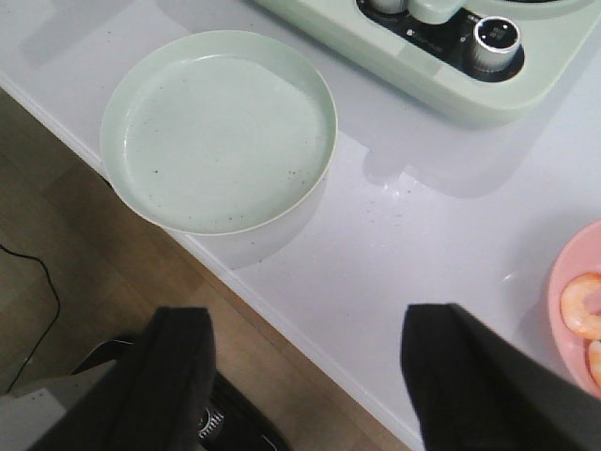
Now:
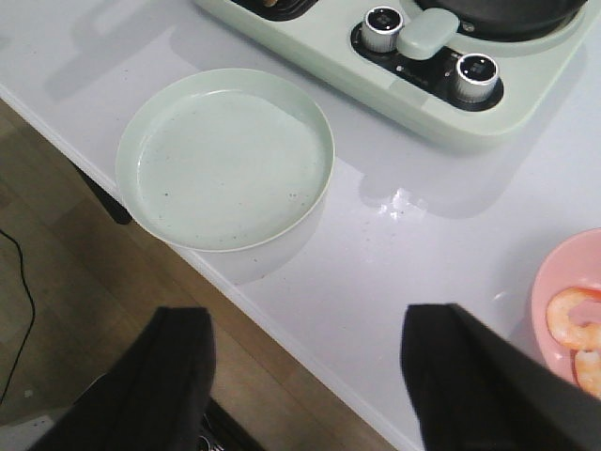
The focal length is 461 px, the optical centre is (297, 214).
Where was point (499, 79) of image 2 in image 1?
[520, 46]
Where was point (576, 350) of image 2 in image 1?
[590, 340]
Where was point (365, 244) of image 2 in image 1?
[369, 226]
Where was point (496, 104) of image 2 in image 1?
[515, 74]
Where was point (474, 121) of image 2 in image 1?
[491, 93]
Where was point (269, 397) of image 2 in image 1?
[267, 364]
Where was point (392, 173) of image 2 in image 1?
[398, 148]
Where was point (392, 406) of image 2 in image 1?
[397, 397]
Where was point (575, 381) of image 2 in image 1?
[587, 374]
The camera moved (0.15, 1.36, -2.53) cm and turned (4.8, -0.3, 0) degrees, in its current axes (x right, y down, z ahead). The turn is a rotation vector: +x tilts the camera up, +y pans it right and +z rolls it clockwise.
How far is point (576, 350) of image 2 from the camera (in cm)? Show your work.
Match in image 1: (590, 340)
Lens distortion: small
Corrected for the turn = (590, 340) rotated by (-4.8, 0.3, 0) degrees = (601, 383)
Disparity in y = 383 - 350 = 33 px
Pixels from centre = 383 - 214 = 169 px
Depth = (focal length * move down - pixels from centre * move ahead) / disparity = (461 * 1.36 - 169 * (-2.53)) / 33 = (626.96 - (-427.57)) / 33 = 1054.53 / 33 = 32.0 cm
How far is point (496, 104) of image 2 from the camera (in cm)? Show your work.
Match in image 1: (515, 74)
Lens distortion: small
Corrected for the turn = (515, 74) rotated by (-4.8, 0.3, 0) degrees = (513, 115)
Disparity in x = 513 - 496 = 17 px
Pixels from centre = 513 - 297 = 216 px
Depth = (focal length * move right - pixels from centre * move ahead) / disparity = (461 * 0.15 - 216 * (-2.53)) / 17 = (69.15 - (-546.48)) / 17 = 615.63 / 17 = 36.2 cm
